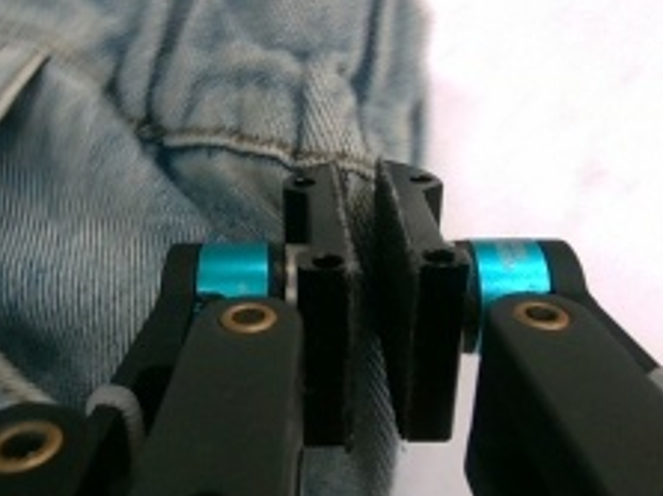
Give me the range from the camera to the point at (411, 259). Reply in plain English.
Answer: That's 9.1 cm.
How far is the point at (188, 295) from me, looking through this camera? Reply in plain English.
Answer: I'd estimate 9.4 cm.
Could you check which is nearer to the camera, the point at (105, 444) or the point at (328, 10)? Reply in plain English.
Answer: Going with the point at (105, 444).
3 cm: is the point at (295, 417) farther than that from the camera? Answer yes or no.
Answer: Yes
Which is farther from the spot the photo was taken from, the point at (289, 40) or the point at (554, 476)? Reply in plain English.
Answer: The point at (289, 40) sits farther back.
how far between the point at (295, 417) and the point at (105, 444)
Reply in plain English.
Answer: Approximately 1.9 cm.
